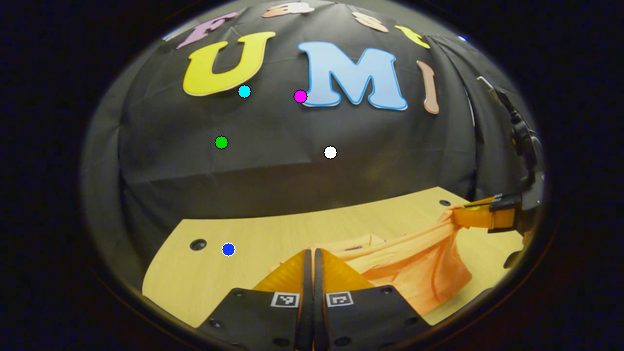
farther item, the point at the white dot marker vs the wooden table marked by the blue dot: The point at the white dot marker
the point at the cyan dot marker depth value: 36 centimeters
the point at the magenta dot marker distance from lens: 39 centimeters
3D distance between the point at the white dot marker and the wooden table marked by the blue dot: 43 centimeters
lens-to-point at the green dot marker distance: 40 centimeters
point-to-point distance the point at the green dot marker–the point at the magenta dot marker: 28 centimeters
